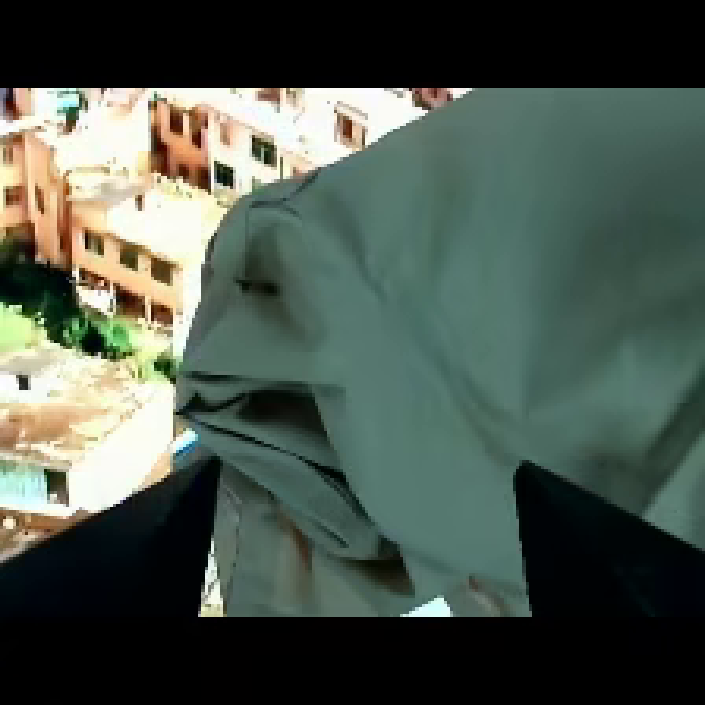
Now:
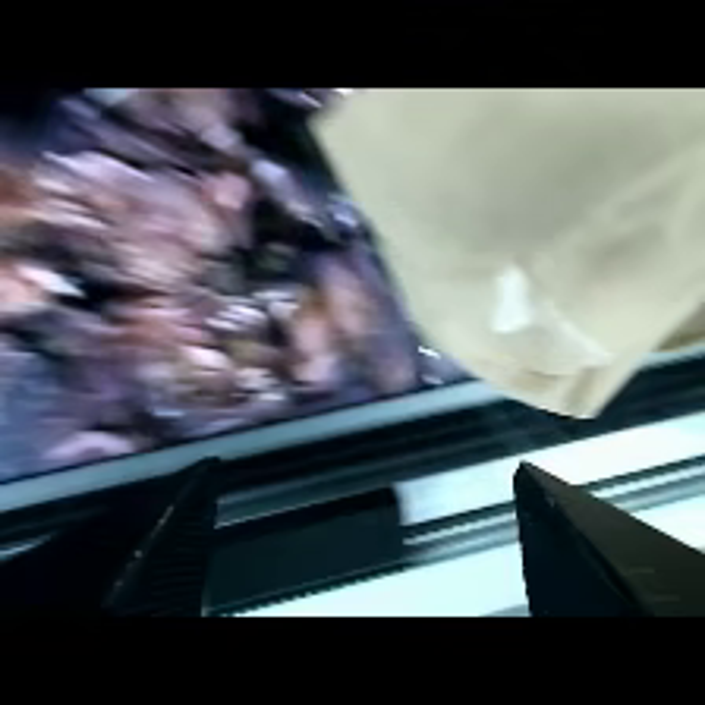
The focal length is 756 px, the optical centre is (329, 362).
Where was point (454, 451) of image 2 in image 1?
out of view
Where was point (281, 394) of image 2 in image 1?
out of view
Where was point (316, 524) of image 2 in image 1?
out of view
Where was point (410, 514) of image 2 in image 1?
out of view
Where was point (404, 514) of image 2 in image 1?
out of view
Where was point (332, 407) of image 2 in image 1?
out of view
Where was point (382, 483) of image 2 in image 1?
out of view
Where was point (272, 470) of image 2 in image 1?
out of view
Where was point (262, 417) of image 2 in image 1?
out of view
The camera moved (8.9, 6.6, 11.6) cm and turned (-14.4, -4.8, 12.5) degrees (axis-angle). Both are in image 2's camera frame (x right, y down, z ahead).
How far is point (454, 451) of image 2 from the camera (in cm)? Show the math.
In image 1: out of view, so can't triangulate
Estimated depth ≈ 36.0 cm
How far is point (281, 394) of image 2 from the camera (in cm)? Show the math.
In image 1: out of view, so can't triangulate
Estimated depth ≈ 33.2 cm
